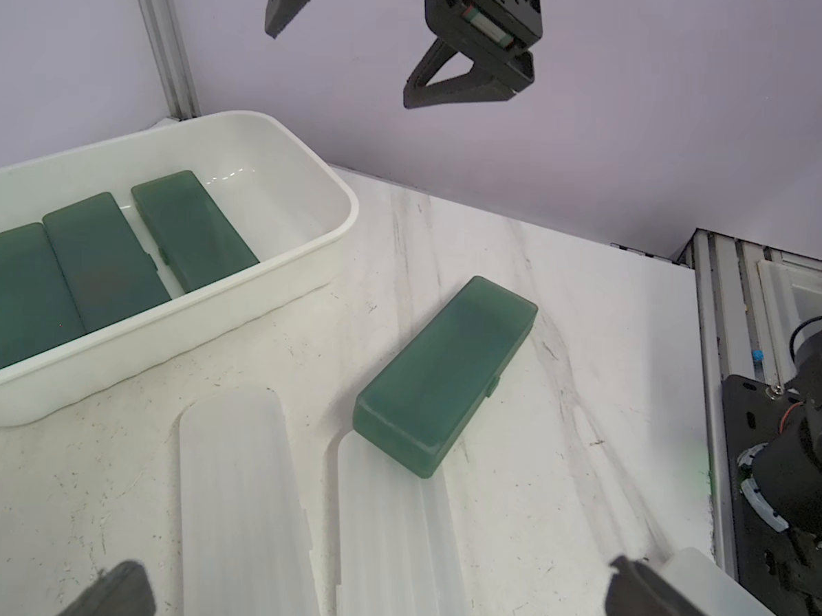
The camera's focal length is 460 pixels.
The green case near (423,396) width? About 7.0 centimetres
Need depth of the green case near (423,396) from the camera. About 33.4 centimetres
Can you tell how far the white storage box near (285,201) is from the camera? About 52.9 centimetres
